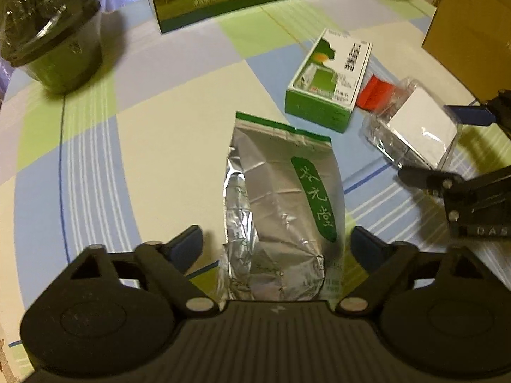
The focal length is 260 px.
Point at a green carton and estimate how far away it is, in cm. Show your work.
Pixel: (322, 93)
Endpoints: (299, 67), (359, 89)
Apparent size = sqrt((359 - 299)^2 + (89 - 67)^2) = 64 px
True size: about 5.4 cm
Distance = focal length * true size / apparent size = 260 * 5.4 / 64 = 21.9 cm
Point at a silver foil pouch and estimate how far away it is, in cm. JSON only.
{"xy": [283, 190], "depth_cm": 13.6}
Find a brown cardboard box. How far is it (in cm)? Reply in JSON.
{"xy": [483, 34], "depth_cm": 20.8}
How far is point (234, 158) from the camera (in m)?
0.14
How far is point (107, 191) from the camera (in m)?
0.18
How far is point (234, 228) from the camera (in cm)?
12.7
